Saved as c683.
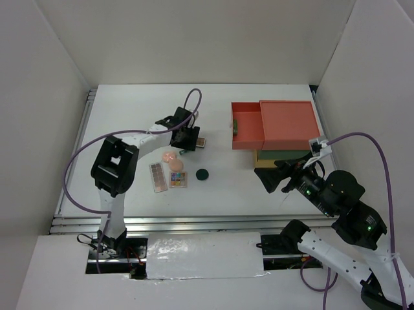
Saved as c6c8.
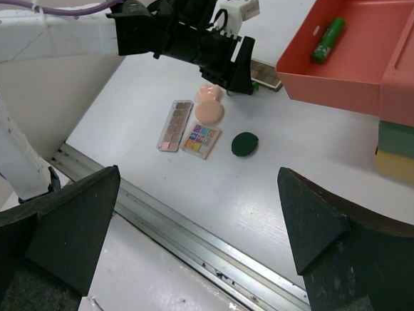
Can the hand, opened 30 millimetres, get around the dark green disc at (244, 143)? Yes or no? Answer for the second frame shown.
No.
